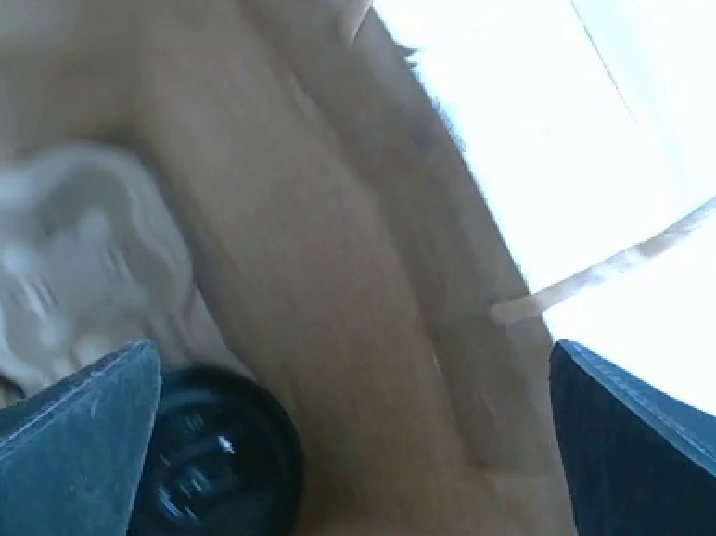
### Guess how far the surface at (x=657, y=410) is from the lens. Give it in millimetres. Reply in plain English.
Relative to the camera, the surface at (x=657, y=410) sits at a depth of 105 mm.

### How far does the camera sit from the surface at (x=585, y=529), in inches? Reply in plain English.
In this image, the depth of the surface at (x=585, y=529) is roughly 5.0 in.

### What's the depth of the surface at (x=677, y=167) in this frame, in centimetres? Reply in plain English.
Measured from the camera, the surface at (x=677, y=167) is 65.9 cm away.

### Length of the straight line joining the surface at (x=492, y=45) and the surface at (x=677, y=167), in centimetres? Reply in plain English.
The distance of the surface at (x=492, y=45) from the surface at (x=677, y=167) is about 21.2 cm.

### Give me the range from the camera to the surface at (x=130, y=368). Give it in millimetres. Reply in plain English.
The surface at (x=130, y=368) is at a depth of 134 mm.

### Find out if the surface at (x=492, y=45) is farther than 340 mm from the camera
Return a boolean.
True

